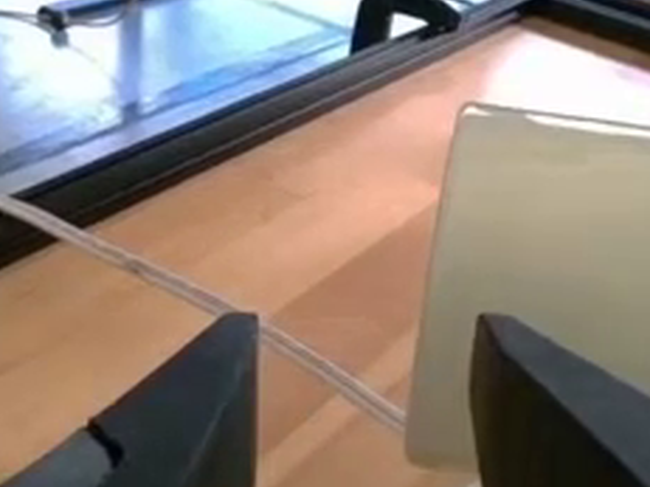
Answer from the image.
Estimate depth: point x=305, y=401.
33.1 centimeters
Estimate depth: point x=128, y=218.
40.9 centimeters
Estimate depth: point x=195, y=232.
40.7 centimeters
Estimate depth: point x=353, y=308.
38.3 centimeters
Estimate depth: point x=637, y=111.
63.5 centimeters
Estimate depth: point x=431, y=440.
19.3 centimeters
